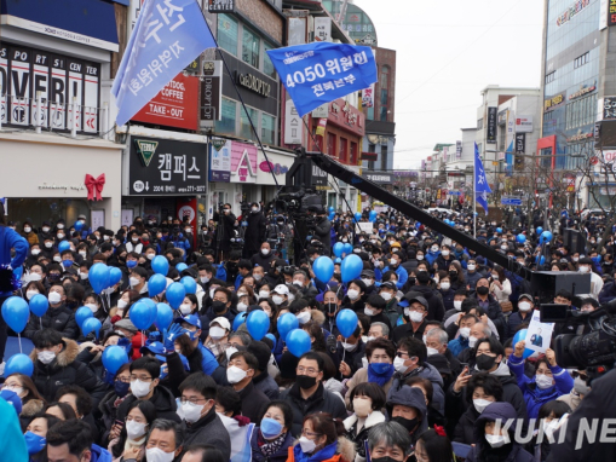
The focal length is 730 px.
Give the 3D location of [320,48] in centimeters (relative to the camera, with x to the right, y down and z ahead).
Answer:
(19, -294, 1175)

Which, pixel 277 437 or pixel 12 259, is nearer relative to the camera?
pixel 277 437

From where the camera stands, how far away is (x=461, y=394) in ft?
19.8

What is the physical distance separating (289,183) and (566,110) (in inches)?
2900

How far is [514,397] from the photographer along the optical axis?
5.79 metres

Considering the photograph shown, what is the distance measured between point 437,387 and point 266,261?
8.04 metres

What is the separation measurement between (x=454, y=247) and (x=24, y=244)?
40.5 ft

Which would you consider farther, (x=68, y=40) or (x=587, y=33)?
(x=587, y=33)

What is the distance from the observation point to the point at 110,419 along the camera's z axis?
19.4 feet

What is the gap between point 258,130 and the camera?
1359 inches

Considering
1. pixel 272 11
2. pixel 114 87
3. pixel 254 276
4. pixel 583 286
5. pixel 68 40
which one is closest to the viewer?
pixel 583 286

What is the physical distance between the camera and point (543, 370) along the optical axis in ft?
20.0

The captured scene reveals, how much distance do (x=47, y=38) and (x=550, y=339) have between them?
16.0 meters

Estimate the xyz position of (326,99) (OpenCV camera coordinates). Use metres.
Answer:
(0.29, -2.12, 11.77)

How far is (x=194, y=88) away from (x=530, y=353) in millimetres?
20938

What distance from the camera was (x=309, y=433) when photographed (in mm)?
4810

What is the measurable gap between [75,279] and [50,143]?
28.7 feet

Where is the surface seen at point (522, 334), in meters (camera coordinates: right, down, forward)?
(2.00, 0.97, 6.88)

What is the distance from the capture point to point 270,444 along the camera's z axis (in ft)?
16.7

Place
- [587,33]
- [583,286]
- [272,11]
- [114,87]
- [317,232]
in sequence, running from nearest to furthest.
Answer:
[583,286] → [114,87] → [317,232] → [272,11] → [587,33]

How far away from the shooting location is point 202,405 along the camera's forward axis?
5053 mm

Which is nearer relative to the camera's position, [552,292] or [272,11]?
[552,292]

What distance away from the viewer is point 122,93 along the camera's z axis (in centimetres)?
1005
